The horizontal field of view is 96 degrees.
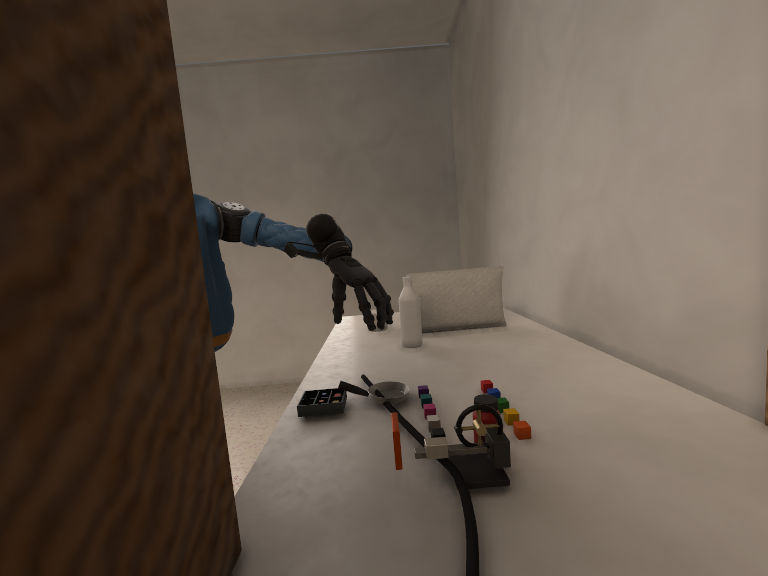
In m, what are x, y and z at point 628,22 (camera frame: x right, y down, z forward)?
(0.742, -0.806, 1.045)

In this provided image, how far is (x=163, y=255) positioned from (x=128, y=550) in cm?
27.4

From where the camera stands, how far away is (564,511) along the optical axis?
52.6 cm

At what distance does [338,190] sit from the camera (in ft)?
11.21

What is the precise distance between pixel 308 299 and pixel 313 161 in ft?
4.50

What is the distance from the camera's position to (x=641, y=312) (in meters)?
1.09

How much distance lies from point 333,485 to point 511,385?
0.60 meters

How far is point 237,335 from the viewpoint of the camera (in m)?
3.55

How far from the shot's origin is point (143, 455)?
1.058 feet

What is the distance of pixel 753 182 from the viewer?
73.9cm

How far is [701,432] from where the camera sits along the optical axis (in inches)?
27.49

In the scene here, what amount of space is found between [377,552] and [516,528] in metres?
0.20

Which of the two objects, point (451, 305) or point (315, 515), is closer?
point (315, 515)

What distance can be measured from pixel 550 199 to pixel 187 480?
5.518ft

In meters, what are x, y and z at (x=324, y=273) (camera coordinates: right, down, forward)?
(-0.605, -0.147, 3.499)

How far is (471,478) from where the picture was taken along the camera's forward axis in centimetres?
59.1

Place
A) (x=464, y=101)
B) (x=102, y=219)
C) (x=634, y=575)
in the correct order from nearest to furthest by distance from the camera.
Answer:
1. (x=102, y=219)
2. (x=634, y=575)
3. (x=464, y=101)

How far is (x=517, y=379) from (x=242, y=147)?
3.36 meters

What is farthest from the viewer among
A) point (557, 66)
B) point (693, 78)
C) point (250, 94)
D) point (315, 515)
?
point (250, 94)

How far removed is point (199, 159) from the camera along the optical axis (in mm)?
3362

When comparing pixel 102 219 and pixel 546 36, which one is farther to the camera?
pixel 546 36

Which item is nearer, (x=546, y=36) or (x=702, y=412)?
(x=702, y=412)

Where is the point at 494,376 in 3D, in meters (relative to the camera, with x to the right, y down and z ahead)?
(0.346, 0.277, 1.079)
